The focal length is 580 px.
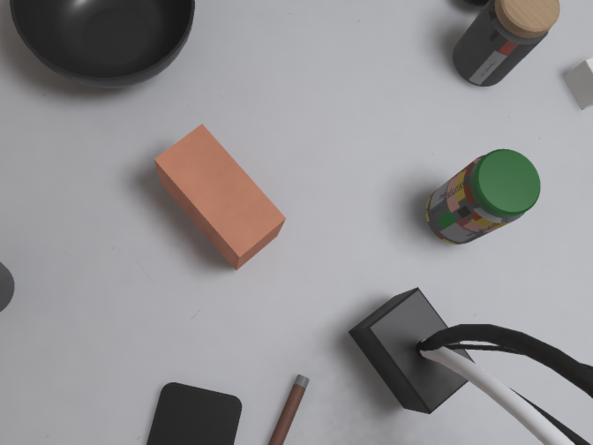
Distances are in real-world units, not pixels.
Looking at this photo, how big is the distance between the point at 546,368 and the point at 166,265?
38.0cm

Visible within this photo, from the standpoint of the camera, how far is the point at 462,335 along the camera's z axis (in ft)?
1.285

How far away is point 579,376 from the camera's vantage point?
11.82 inches

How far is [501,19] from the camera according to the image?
53.3cm

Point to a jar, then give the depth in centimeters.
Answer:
(484, 197), 47.2 centimeters

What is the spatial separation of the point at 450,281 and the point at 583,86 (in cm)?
26.2

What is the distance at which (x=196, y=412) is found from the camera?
503mm

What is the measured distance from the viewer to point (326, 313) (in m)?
0.548

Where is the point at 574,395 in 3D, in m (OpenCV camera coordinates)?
(0.270, 0.167, 0.563)

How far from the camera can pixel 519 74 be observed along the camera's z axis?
641mm

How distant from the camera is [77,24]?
22.68 inches

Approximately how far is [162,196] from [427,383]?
29.3 cm

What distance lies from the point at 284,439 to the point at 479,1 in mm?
485

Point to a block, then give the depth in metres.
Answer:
(219, 196), 0.487 metres

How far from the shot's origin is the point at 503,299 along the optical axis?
0.576 m

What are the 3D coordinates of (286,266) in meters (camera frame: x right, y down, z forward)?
(-0.010, 0.042, 0.553)
